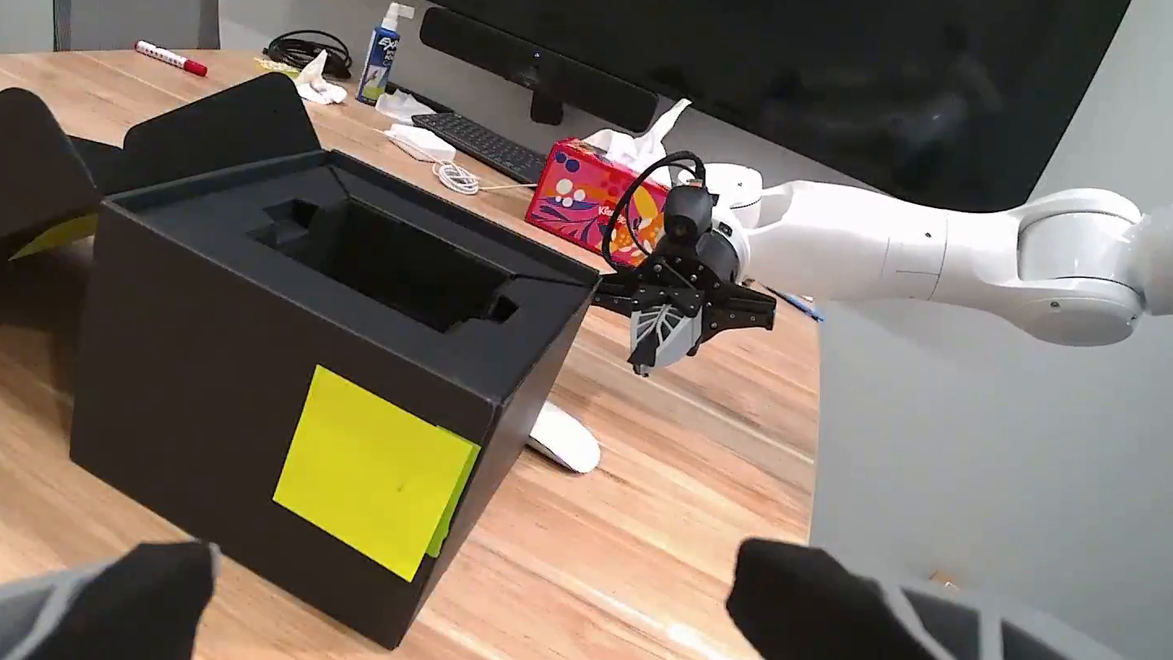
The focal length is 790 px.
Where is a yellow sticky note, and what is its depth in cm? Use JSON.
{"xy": [376, 475], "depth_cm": 34.8}
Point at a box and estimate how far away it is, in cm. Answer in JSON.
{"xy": [296, 306], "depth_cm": 33.4}
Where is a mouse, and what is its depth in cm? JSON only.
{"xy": [564, 440], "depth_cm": 59.5}
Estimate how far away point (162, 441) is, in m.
0.387
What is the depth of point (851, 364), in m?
1.509
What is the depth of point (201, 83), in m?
1.194
